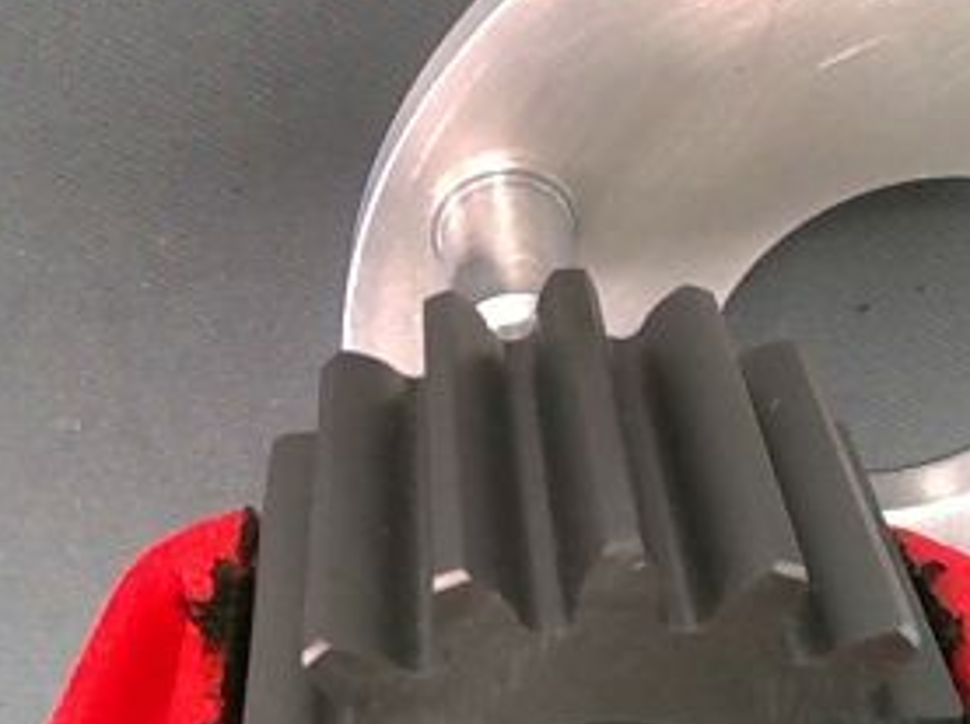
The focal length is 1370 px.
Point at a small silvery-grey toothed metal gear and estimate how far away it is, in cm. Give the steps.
Position in the image: (600, 669)
Endpoints: (255, 639), (923, 620)
Apparent size = √((923 - 255)² + (639 - 620)²) = 668 px
True size ≈ 3.6 cm
Distance = focal length × true size / apparent size = 1370 × 3.6 / 668 = 7.4 cm
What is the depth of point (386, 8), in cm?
14.5
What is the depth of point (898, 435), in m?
0.180
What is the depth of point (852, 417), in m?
0.178
